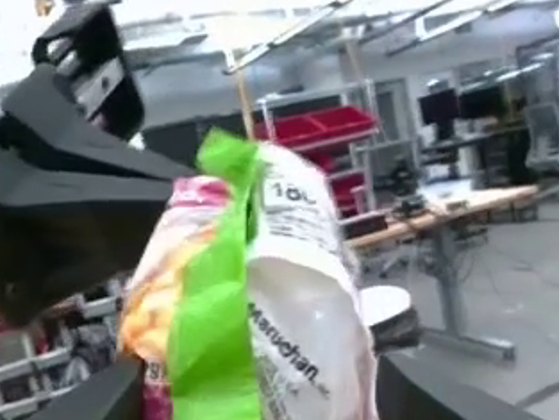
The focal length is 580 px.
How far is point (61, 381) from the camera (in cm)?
227.5
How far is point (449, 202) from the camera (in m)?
2.841
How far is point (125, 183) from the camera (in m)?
0.157
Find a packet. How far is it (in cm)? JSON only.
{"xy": [254, 356], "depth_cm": 9.6}
